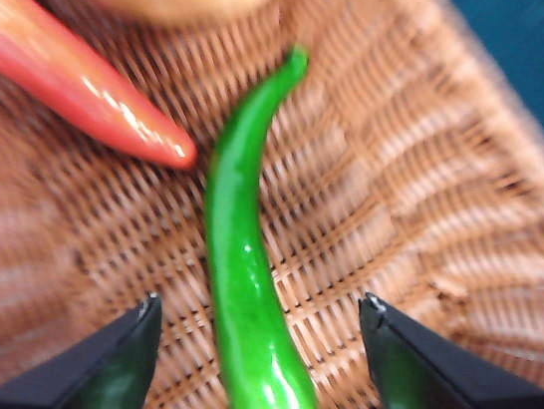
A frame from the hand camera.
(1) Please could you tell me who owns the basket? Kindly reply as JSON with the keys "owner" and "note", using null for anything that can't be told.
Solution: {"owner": null, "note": "The photo does not show who owns the basket, so I can't tell."}
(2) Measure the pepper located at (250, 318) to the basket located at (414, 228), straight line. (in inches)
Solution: 3
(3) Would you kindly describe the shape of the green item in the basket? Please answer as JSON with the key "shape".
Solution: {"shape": "long, slender and gently curved, narrowing towards one end"}
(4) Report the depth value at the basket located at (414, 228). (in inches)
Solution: 8
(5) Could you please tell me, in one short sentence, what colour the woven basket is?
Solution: The woven basket is light brown.
